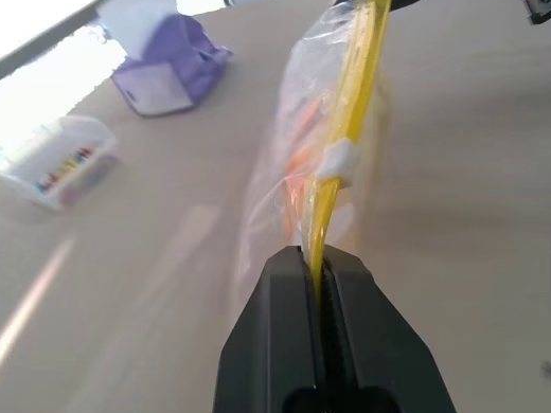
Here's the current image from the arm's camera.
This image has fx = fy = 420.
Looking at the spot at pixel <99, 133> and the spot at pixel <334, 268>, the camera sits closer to the spot at pixel <334, 268>.
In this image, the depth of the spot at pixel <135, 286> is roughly 11.4 inches.
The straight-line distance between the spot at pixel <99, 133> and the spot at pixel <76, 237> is 5.0 inches.
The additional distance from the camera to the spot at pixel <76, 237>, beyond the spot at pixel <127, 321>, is 4.1 inches.
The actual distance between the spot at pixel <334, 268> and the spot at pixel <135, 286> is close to 9.6 inches.
